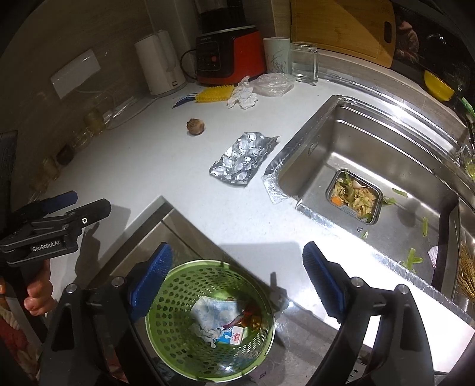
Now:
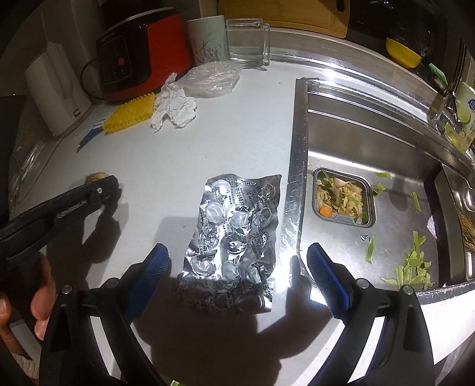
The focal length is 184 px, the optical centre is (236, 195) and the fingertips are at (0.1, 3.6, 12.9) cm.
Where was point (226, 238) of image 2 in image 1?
[244, 155]
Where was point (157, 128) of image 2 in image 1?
[230, 106]
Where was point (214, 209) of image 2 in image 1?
[244, 142]
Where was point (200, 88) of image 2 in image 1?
[262, 89]
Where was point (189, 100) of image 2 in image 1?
[253, 95]
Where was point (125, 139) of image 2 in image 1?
[209, 107]
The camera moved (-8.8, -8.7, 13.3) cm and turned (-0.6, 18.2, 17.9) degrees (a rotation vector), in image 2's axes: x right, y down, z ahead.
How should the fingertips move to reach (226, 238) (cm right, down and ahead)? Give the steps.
Same point in image 1: (244, 155)
Lens distortion: small
Corrected for the turn = (244, 155) rotated by (0.6, -18.2, -17.9) degrees = (171, 160)
Disparity in y = 160 - 238 = -78 px
Pixels from centre = 160 - 195 = -35 px
Depth = (focal length * move down - pixels from centre * move ahead) / disparity = (184 * (-8.7) - (-35) * 13.3) / (-78) = (-1600.8 - (-465.5)) / (-78) = -1135.3 / (-78) = 14.6 cm
Right of the camera = (x - centre x) * depth / focal length = (226 - 236) * 14.6 / 184 = -0.8 cm
Down from the camera = (y - centre y) * depth / focal length = (238 - 195) * 14.6 / 184 = 3.4 cm
Offset = (right, down, depth) - fingertips = (-0.8, 3.4, 14.6) - (0.1, 3.6, 12.9) = (-0.9, -0.2, 1.7) cm
Would closing now pinch that exact spot? no
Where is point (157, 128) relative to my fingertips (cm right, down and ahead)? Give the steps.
Same point in image 1: (230, 106)
Lens distortion: too large to triangulate
Depth by eye ≈ 23.0 cm
Right of the camera ≈ -11.2 cm
Down from the camera ≈ -9.6 cm
Offset = (right, down, depth) - fingertips = (-11.2, -9.6, 23.0) - (0.1, 3.6, 12.9) = (-11.3, -13.2, 10.1) cm
Would closing now pinch that exact spot? no
